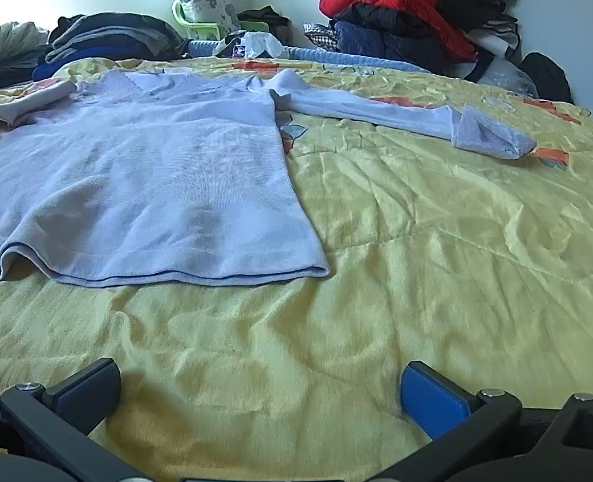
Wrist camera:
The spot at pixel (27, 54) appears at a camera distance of 90.0 centimetres.
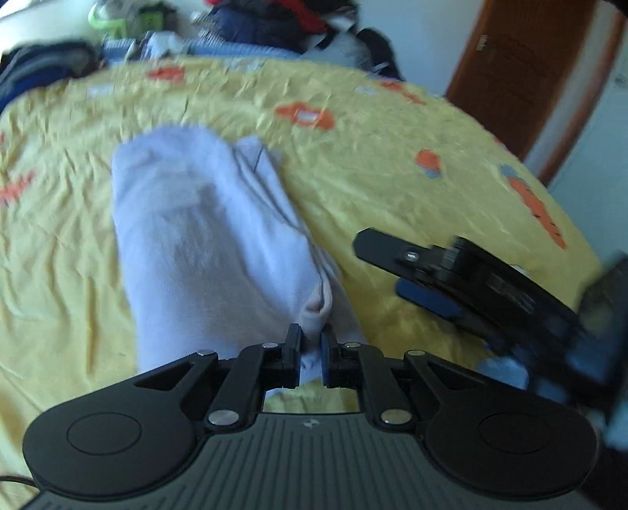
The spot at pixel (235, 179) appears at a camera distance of 23.2 centimetres.
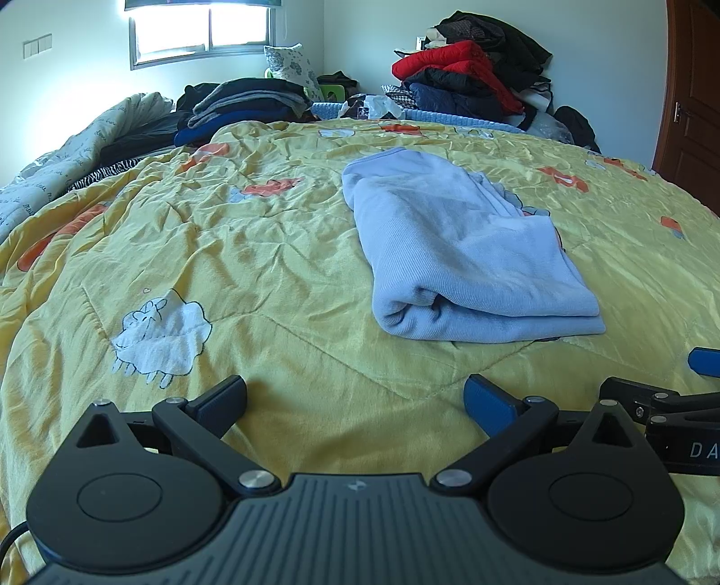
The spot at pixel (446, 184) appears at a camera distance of 28.9 centimetres.
